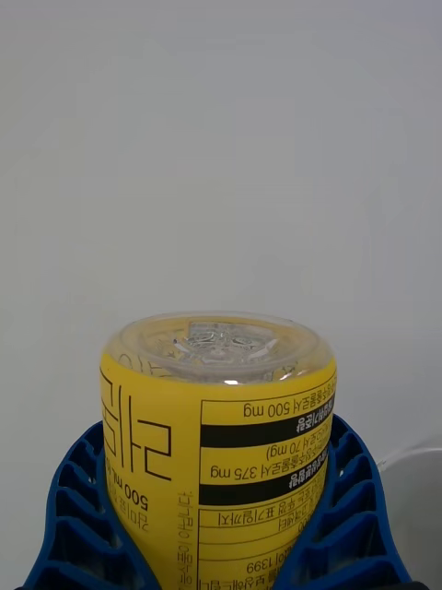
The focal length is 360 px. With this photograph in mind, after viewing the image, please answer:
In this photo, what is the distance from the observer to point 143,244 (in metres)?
0.308

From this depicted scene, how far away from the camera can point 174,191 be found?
30.6cm

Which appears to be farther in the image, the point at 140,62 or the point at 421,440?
the point at 421,440

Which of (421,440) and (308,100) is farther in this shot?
(421,440)

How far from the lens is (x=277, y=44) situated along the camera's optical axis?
30.0cm

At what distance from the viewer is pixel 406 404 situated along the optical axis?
1.178 ft

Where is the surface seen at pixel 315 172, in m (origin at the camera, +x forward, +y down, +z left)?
(0.314, -0.108, -0.083)

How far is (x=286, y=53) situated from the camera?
30.0 centimetres

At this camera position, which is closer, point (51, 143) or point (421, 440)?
point (51, 143)

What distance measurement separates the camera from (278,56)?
0.984ft

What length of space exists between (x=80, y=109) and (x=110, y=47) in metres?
0.057

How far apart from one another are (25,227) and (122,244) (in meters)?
0.081

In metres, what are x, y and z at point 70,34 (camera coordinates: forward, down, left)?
(0.299, -0.219, 0.125)

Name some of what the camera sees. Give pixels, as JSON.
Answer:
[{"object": "PET bottle", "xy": [217, 442]}]

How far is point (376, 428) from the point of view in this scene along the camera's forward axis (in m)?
0.359

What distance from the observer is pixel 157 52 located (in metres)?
0.300

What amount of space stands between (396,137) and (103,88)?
25.4cm

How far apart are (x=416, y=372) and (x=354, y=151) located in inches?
8.60
